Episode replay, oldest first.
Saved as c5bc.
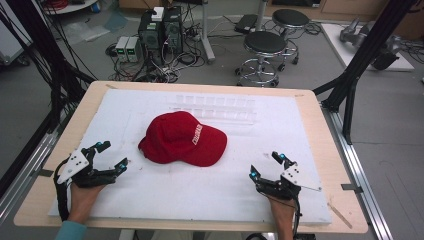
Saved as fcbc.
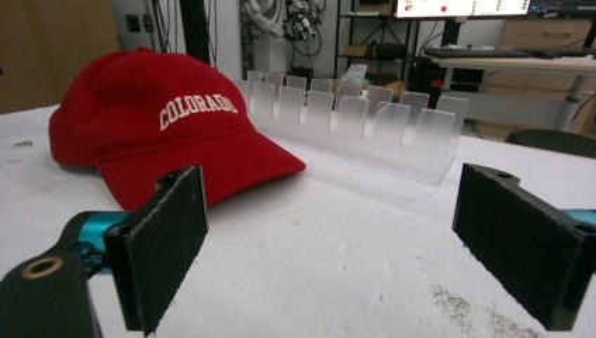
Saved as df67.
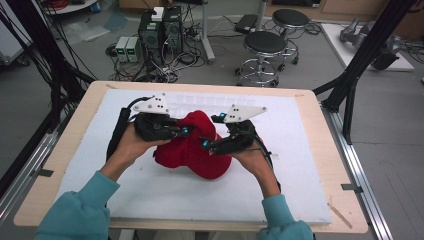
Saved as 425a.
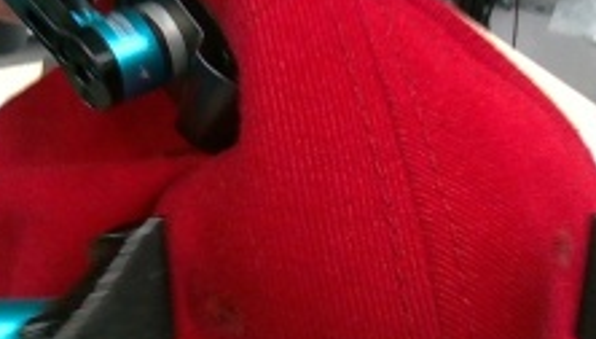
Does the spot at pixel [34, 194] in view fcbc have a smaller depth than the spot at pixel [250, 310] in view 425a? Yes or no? no
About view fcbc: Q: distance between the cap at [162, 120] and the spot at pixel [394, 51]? 117.9 in
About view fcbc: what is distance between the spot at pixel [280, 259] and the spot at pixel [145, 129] 6.9 in
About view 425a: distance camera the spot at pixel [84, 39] 4.1 in
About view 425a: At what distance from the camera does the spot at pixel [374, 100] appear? 3.9 in
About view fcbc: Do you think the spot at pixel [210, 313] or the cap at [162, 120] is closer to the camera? the spot at pixel [210, 313]
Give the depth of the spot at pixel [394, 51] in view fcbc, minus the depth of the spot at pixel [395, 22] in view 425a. 109.0 in
